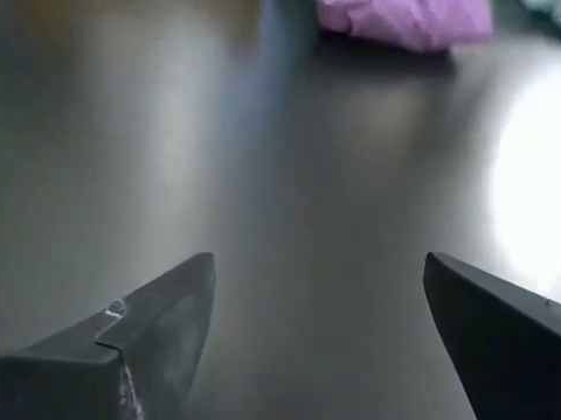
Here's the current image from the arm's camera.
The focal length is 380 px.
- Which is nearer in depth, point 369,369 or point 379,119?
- Point 369,369
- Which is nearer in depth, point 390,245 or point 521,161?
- Point 390,245
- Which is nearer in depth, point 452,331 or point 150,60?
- Point 452,331
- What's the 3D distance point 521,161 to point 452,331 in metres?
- 0.290 m
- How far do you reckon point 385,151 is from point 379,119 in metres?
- 0.032 m
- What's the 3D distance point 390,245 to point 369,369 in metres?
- 0.080 m
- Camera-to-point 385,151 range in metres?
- 0.285 m
